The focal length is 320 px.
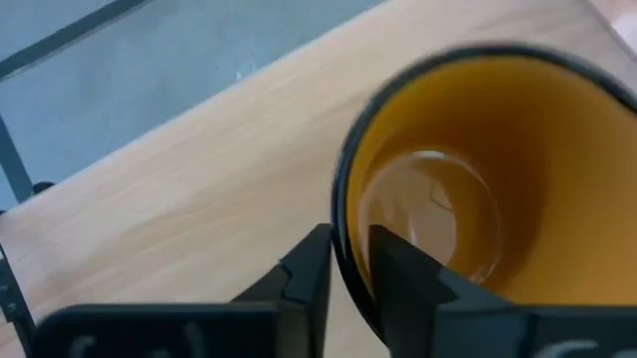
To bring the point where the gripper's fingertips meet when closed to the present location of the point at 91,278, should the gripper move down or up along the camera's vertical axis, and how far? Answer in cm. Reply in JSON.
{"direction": "down", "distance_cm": 3.9}

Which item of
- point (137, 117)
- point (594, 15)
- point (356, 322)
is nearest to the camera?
point (356, 322)

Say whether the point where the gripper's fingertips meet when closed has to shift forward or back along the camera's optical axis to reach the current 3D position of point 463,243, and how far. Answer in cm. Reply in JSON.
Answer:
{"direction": "forward", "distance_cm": 3.2}

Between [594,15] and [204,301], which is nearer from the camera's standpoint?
[204,301]

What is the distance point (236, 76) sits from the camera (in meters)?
1.25

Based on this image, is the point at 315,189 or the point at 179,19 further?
the point at 179,19

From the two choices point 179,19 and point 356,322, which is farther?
point 179,19

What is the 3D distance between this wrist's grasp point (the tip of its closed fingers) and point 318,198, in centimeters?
8.6

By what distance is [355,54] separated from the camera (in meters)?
0.21

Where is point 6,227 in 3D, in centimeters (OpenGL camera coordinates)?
(-19.2, -2.7, -19.5)

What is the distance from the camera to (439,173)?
14.3 centimetres

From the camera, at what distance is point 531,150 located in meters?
0.12

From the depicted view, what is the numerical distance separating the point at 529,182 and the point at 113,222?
221 millimetres

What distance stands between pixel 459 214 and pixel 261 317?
128 mm

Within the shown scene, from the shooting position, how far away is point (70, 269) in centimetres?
19.1

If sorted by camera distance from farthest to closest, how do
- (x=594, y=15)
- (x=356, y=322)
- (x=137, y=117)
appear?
1. (x=137, y=117)
2. (x=594, y=15)
3. (x=356, y=322)

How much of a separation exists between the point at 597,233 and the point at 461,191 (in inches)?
1.91

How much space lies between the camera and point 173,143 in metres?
0.20

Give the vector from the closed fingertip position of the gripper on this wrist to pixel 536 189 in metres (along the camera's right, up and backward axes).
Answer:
(0.074, 0.016, -0.016)

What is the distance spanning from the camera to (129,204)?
197mm

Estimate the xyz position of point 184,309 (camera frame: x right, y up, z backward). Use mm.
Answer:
(-15, -14, -34)

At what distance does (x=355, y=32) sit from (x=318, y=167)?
0.10m

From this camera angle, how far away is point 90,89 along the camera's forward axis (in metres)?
1.27

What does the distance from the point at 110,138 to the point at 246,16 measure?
28.32 inches

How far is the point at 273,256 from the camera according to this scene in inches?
7.46

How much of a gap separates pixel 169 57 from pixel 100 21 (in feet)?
1.17

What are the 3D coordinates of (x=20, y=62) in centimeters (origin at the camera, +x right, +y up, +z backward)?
(-122.3, 48.9, -129.9)
